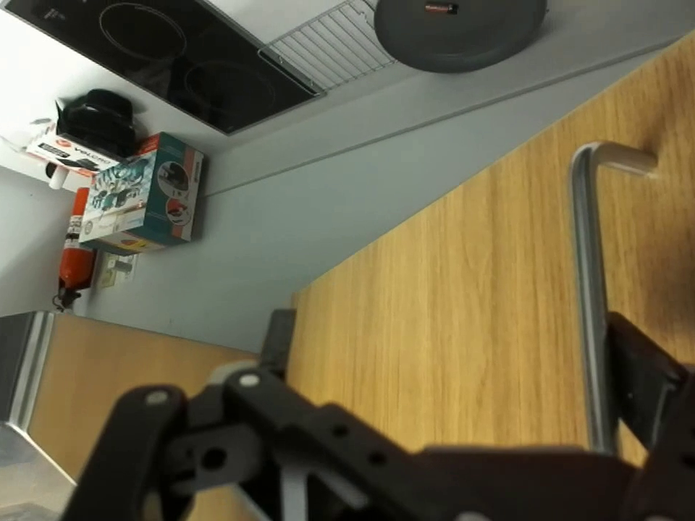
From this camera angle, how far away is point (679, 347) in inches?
6.41

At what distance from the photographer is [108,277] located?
1520 millimetres

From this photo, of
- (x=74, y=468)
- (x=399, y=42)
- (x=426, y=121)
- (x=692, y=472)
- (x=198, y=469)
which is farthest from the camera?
(x=426, y=121)

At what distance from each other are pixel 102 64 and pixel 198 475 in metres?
1.107

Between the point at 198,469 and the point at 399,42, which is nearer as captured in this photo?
the point at 198,469

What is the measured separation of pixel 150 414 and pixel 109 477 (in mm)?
16

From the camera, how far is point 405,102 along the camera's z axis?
101.2cm

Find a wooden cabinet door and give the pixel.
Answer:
(433,310)

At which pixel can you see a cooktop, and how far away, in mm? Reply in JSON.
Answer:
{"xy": [171, 53], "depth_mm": 984}

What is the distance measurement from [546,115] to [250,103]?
1.946ft

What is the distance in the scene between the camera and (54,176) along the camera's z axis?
53.56 inches

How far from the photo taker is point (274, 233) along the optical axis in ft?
3.788

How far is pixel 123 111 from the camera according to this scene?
116.5cm

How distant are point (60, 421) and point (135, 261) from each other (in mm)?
1171

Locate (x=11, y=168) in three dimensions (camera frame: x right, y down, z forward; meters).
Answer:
(-0.956, -0.263, 1.491)

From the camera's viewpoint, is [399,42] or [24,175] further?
[24,175]

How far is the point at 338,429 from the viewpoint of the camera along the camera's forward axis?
9.3cm

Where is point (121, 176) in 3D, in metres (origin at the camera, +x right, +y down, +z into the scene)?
(-0.551, -0.204, 1.284)

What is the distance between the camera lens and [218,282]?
1228 mm

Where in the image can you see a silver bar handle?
(584,239)
